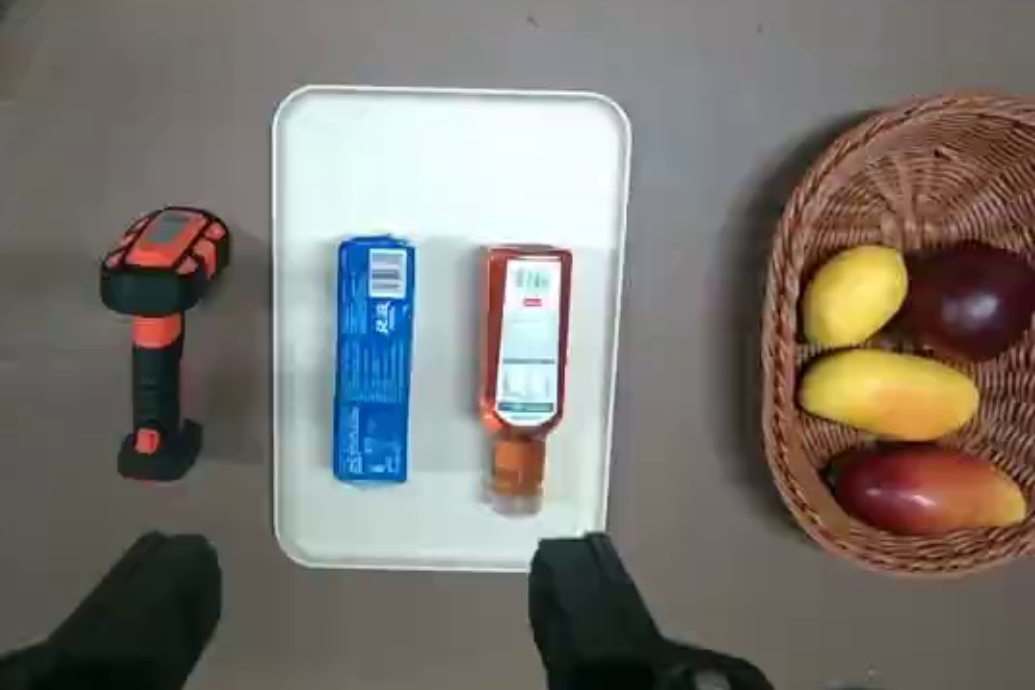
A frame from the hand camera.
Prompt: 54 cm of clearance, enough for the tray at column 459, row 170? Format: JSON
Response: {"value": true}

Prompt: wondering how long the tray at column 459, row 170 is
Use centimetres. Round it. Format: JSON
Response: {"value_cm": 38}

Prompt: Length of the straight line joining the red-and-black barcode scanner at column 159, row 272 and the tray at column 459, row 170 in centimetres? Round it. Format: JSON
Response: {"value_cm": 23}

